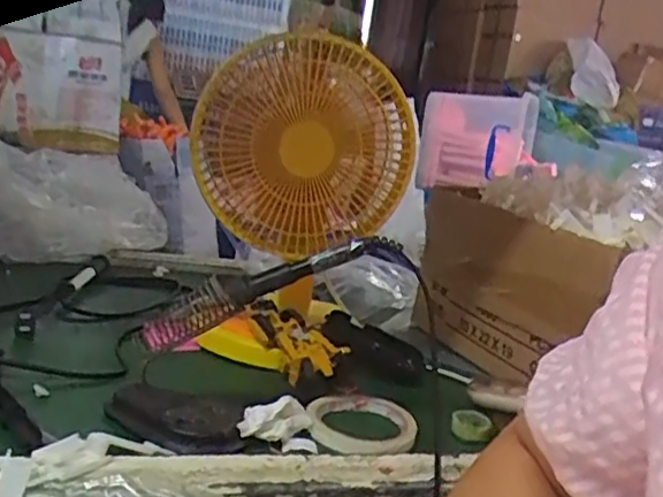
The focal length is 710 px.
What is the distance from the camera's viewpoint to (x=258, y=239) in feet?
2.325

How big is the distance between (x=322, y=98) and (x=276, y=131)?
6.7cm

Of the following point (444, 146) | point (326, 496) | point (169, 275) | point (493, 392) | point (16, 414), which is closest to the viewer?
point (326, 496)

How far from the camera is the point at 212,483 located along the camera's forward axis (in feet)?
1.569

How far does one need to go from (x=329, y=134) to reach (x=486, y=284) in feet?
0.783

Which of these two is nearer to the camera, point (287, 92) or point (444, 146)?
point (287, 92)

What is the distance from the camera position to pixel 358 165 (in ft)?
2.424

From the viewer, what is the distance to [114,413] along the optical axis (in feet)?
1.814

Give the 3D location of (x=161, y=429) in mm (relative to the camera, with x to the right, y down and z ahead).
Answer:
(-129, 138, 536)

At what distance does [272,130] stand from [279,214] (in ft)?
0.272

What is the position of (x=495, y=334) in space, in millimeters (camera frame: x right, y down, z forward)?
(180, 94, 774)

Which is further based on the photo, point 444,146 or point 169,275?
point 444,146

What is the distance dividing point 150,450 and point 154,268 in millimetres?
495

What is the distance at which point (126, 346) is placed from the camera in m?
0.747

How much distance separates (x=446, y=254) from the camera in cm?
84.4

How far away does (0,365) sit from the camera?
594 millimetres

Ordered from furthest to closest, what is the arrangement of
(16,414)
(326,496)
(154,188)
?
(154,188)
(16,414)
(326,496)

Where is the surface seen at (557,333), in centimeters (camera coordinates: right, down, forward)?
(22.7, 8.5, 71.1)

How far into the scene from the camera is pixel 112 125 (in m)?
2.108

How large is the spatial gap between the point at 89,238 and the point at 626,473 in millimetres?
784

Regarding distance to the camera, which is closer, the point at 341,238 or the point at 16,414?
the point at 16,414

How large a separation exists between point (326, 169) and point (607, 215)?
0.285m

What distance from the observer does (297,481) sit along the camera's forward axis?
497 millimetres
